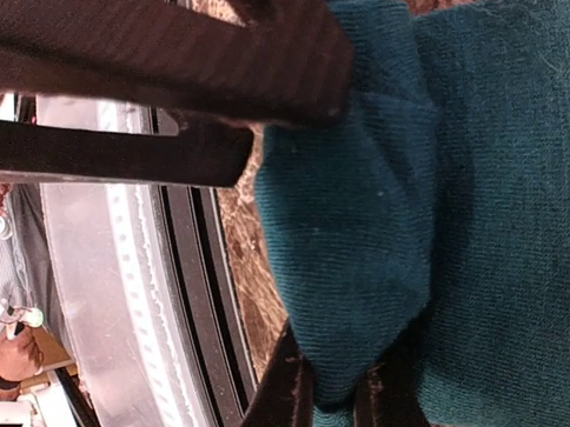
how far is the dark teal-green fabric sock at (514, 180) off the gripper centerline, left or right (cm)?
2.9 centimeters right
